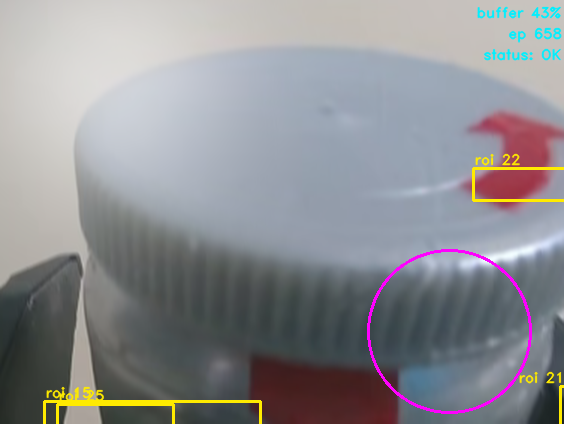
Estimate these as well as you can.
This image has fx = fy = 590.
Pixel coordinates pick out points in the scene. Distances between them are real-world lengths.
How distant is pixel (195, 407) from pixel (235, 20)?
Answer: My estimate is 462 mm.
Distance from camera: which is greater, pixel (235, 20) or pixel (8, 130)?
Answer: I think pixel (235, 20).
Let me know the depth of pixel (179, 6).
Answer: 515 mm, roughly.
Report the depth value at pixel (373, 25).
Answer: Depth: 496 mm.
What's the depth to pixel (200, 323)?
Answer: Roughly 62 mm from the viewpoint.
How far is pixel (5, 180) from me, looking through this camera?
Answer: 253 mm, roughly.
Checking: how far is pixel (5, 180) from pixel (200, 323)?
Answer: I get 225 mm.
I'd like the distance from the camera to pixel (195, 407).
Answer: About 66 mm from the camera.
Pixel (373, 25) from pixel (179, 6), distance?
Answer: It's about 165 mm.
